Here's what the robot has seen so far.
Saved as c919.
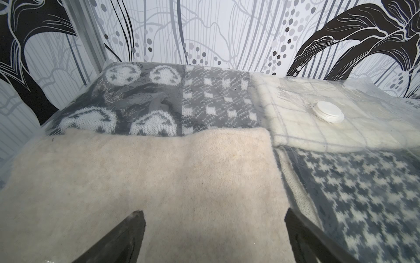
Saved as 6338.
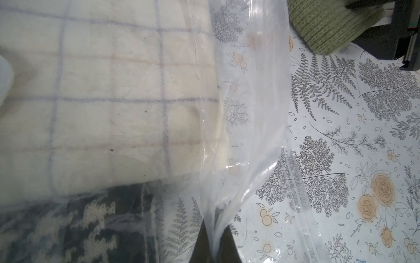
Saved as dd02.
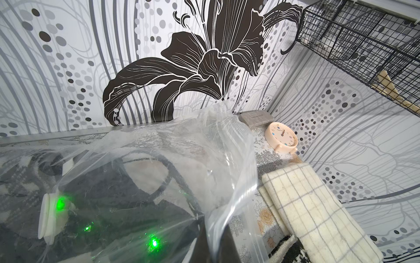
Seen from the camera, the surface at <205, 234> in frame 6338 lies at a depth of 72 mm.
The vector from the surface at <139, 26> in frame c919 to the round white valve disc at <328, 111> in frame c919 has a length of 440 mm.
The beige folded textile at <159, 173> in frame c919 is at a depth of 155 mm.
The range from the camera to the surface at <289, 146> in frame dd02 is 560 mm.
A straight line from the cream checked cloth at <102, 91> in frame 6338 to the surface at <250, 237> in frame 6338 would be 178 mm long.
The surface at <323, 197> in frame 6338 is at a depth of 177 mm.
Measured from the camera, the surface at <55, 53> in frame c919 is 291 mm away.
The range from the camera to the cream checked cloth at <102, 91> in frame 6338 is 105 mm.
